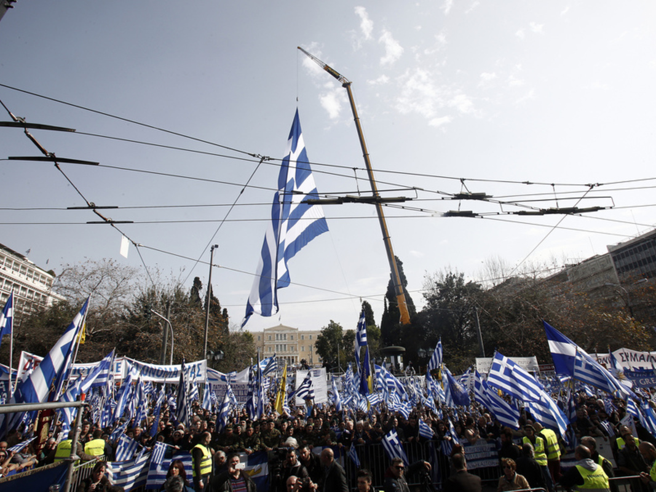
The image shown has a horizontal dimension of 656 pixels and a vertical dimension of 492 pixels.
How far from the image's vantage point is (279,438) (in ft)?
31.9

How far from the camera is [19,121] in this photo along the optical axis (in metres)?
5.57

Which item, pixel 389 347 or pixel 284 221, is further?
pixel 389 347

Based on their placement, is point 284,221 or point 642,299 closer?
point 284,221

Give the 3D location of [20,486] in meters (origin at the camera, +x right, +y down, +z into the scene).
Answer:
(-4.07, 3.17, 5.20)

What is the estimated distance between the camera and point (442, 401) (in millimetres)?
18670

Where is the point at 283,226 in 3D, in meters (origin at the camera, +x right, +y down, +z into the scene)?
(-1.35, -0.62, 12.02)

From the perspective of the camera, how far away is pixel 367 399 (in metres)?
13.3

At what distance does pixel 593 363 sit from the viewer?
923 centimetres

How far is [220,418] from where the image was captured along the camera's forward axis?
1196cm

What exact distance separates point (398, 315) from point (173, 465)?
48065 millimetres

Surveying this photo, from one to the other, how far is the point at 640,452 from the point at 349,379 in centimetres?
1553

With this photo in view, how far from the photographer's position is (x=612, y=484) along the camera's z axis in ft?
20.9

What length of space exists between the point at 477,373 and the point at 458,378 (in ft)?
20.3

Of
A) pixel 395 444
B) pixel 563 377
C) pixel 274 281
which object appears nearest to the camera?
pixel 395 444

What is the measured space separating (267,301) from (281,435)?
3.80m

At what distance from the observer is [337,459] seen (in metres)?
9.08

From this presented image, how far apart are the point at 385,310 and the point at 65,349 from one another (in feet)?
176

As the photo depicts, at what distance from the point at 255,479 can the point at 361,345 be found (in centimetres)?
663

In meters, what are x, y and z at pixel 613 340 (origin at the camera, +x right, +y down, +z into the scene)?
(21.56, 7.10, 29.97)

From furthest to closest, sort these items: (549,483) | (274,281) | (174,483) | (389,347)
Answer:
(389,347) → (274,281) → (549,483) → (174,483)

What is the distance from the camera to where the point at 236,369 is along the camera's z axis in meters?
47.1
